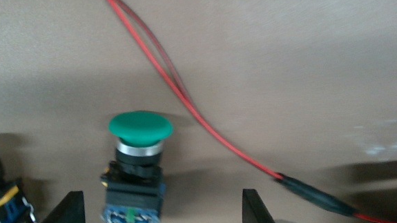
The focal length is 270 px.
- required lateral move for the green-capped button near column 135, row 177: Left.
- the green-capped button near column 135, row 177 depth: 16.2 cm.
- hand-cam up/down offset from the tool axis to the green-capped button near column 135, row 177: Up 1.2 cm.
